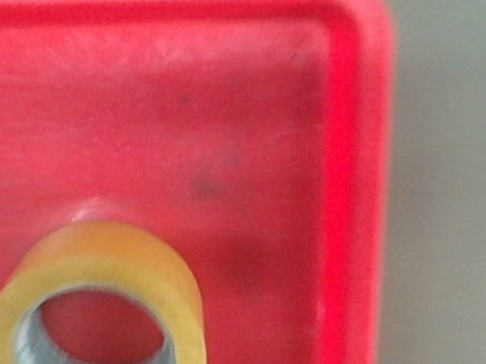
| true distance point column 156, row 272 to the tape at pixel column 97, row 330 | 3.0 inches. |
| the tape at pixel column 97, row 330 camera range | 13.9 inches. |
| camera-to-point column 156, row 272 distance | 12.0 inches. |
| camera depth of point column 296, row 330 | 14.2 inches. |
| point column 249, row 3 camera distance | 11.7 inches. |
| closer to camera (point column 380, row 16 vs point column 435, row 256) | Point column 380, row 16. |
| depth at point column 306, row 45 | 12.5 inches. |
